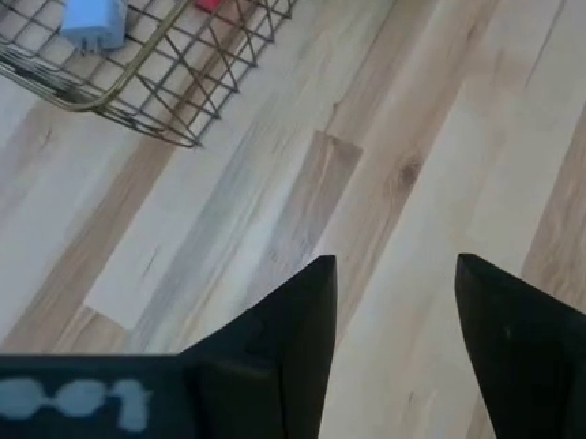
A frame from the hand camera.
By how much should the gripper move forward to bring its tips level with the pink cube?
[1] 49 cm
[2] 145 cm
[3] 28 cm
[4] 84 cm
[3]
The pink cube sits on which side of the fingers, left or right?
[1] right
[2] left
[2]
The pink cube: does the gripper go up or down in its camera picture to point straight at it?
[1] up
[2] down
[1]
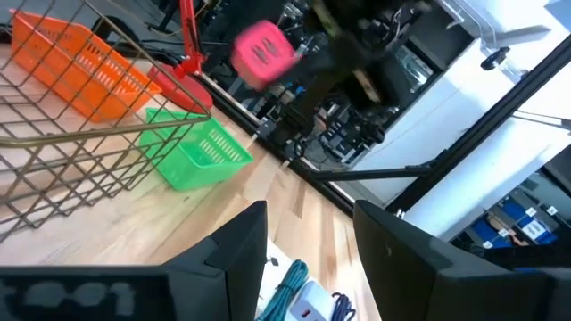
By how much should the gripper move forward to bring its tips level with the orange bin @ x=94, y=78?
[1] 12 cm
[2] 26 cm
[2]
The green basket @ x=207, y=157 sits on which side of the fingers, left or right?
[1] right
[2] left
[2]
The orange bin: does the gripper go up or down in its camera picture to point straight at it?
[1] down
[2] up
[2]
